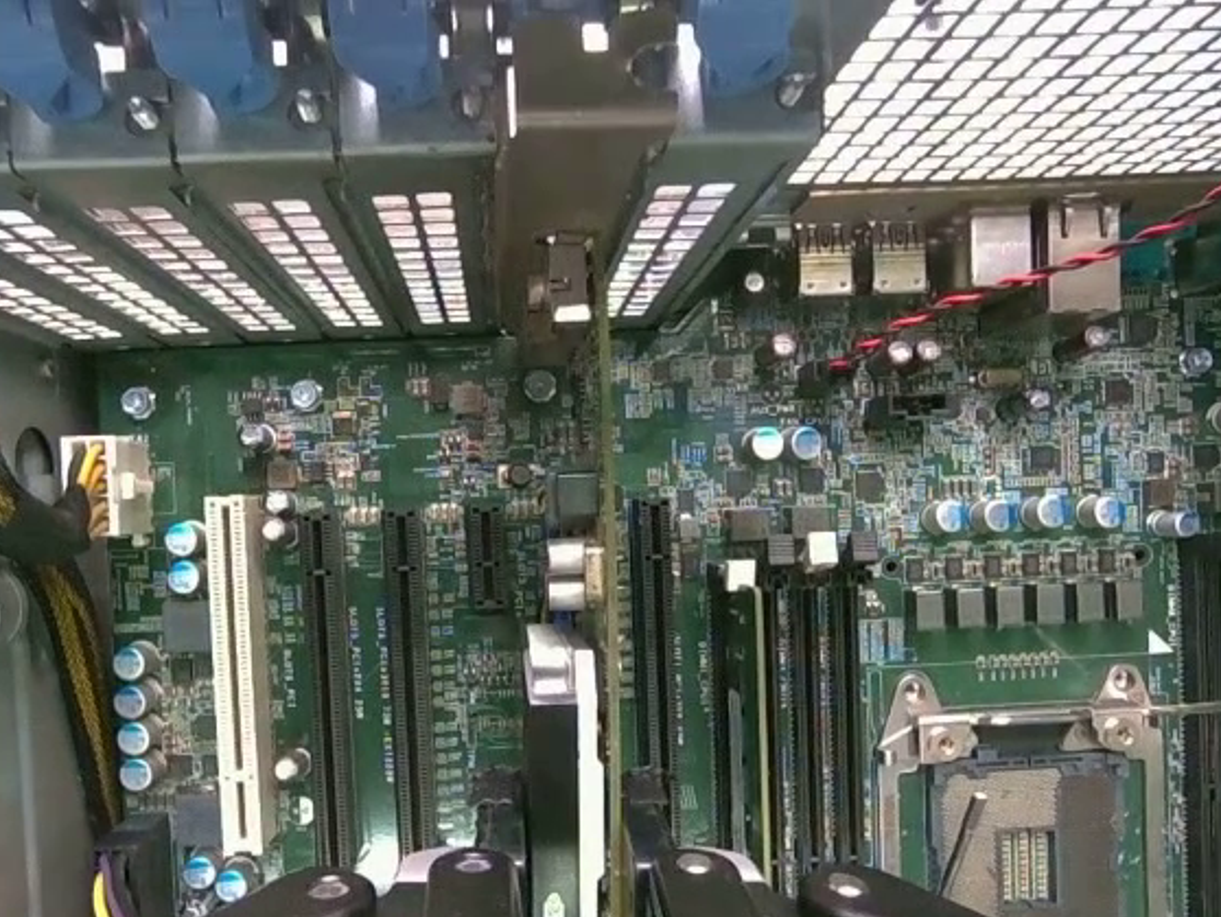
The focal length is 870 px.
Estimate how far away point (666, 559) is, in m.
0.216
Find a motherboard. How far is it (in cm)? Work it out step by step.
Location: (889, 589)
Edges: (114, 624), (1195, 624)
Apparent span = 1195 - 114 = 1081 px
True span ≈ 27.9 cm
Distance = focal length × true span / apparent span = 870 × 27.9 / 1081 = 22.5 cm
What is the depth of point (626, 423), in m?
0.219
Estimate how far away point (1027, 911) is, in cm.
22.2
